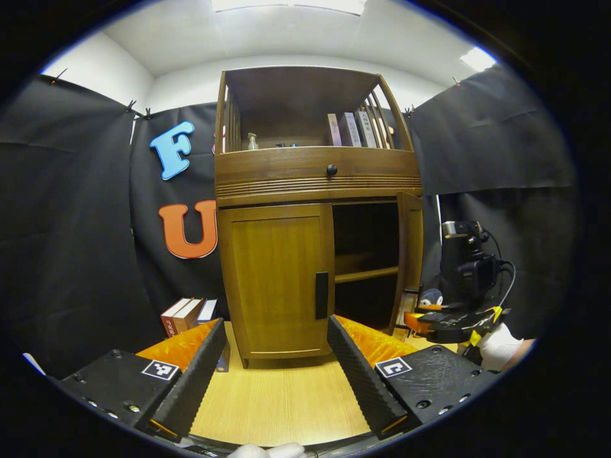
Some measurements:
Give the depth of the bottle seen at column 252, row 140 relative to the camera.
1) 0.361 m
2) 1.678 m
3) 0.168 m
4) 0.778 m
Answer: 4) 0.778 m
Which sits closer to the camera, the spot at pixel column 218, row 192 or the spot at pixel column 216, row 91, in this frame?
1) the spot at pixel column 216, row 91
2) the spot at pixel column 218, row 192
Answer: 2) the spot at pixel column 218, row 192
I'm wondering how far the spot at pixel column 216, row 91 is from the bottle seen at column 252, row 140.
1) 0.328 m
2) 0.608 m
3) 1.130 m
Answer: 2) 0.608 m
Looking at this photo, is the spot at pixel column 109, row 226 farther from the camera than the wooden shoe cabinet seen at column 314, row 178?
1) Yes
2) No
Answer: 1) Yes
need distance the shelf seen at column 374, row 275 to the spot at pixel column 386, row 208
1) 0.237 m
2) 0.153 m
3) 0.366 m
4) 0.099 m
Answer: 3) 0.366 m
